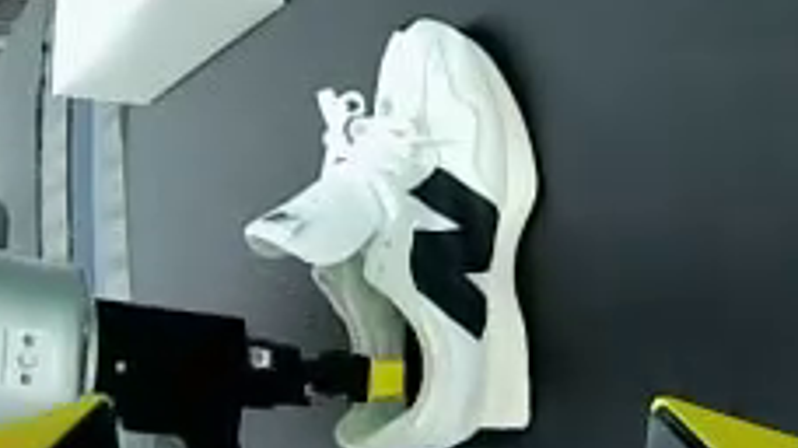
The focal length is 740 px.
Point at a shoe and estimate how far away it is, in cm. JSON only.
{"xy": [407, 229], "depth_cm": 43.8}
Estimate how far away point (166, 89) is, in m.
0.93
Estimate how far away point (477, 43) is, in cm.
52.3
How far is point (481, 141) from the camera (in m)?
0.46
